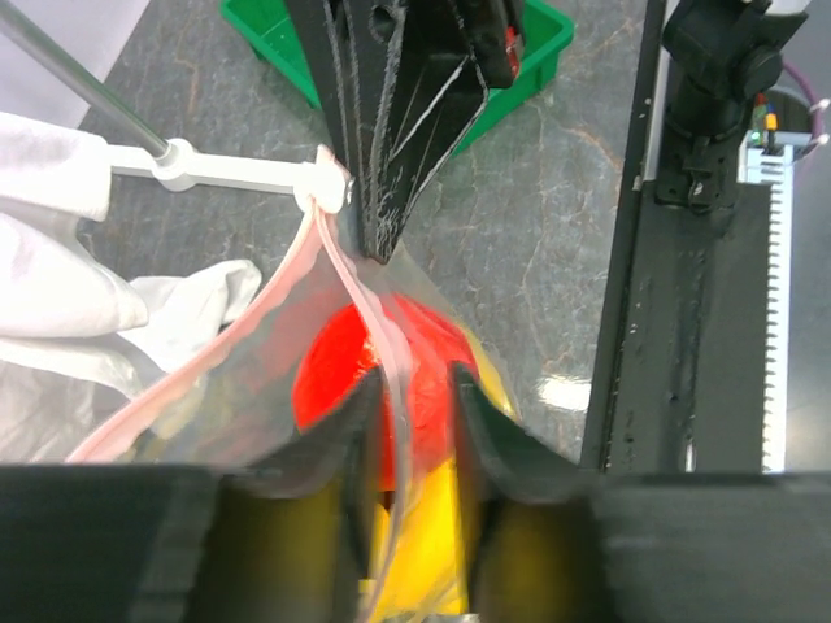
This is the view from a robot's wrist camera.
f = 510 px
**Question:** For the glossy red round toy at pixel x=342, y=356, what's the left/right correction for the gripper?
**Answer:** left: 2.9 centimeters

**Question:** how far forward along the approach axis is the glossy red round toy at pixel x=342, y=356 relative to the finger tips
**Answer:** ~2.9 centimeters

